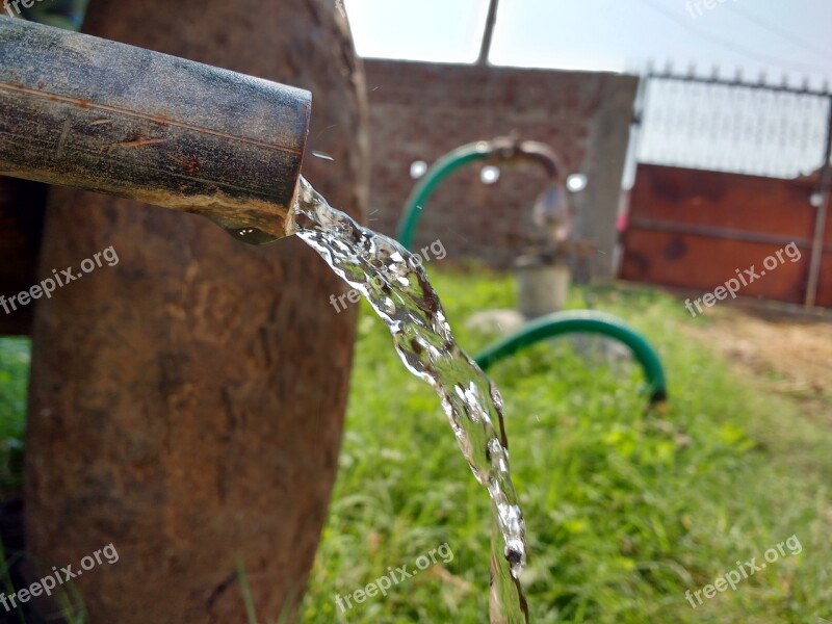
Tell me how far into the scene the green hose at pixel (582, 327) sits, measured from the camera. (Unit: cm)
415.9

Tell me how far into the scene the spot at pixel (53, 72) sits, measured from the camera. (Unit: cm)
203.8

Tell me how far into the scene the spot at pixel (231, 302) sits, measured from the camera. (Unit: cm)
266.4

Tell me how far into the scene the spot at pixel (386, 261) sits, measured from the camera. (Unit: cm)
236.7

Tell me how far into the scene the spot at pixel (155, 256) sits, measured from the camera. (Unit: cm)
262.0

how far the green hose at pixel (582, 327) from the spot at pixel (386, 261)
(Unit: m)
1.918

